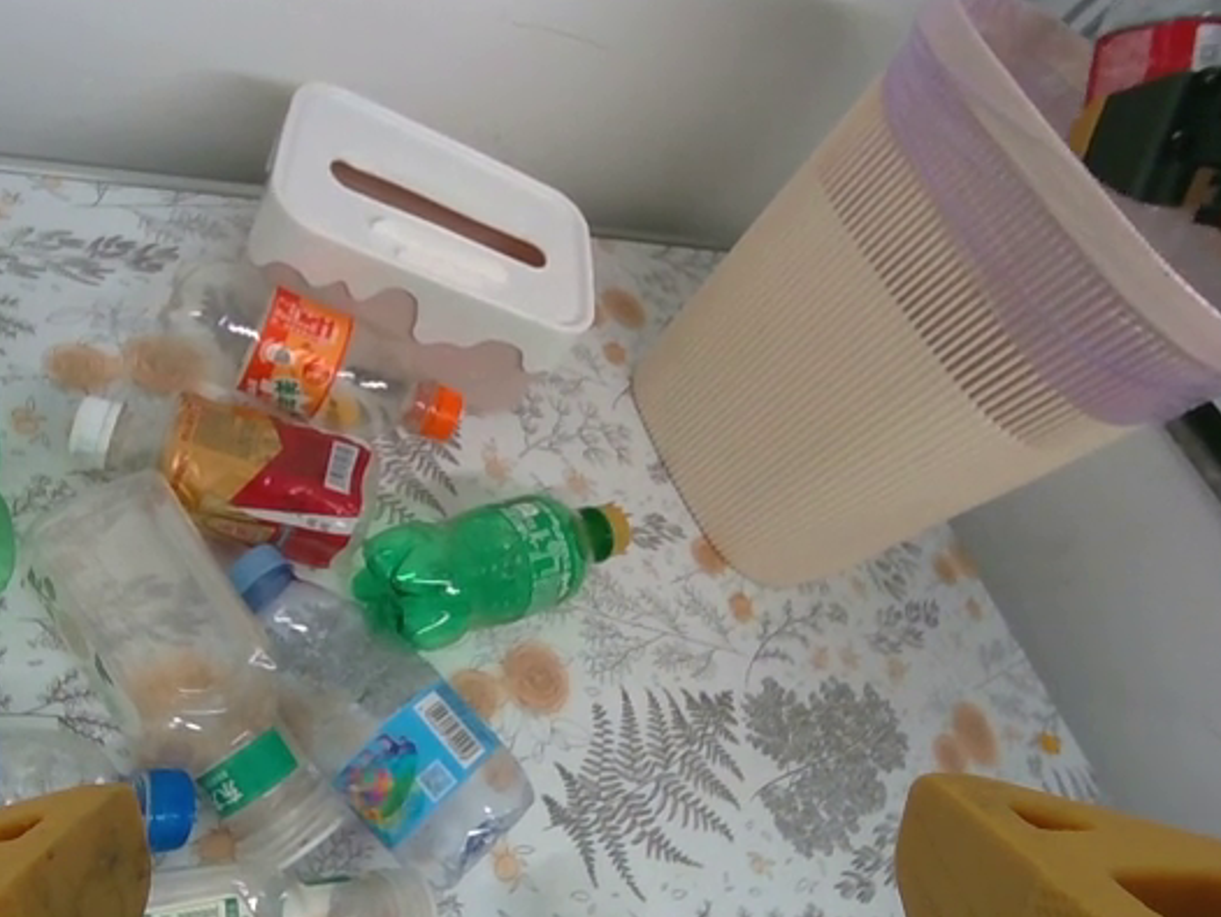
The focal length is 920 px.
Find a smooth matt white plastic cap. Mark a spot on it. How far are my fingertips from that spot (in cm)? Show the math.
Where the fingertips would meet: at (521, 826), depth ~ 9.3 cm
Smooth matt white plastic cap: at (98, 414), depth ~ 39.3 cm
Ahead = object depth - fingertip depth = 39.3 - 9.3 = 30.0 cm
Right of the fingertips ~ -17.6 cm
Down from the fingertips ~ -6.6 cm
Distance = sqrt(ahead**2 + right**2 + down**2) = sqrt(30.0**2 + (-17.6)**2 + (-6.6)**2) = 35.4 cm
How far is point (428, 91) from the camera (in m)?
0.61
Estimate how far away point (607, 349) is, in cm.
66.3
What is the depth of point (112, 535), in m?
0.36
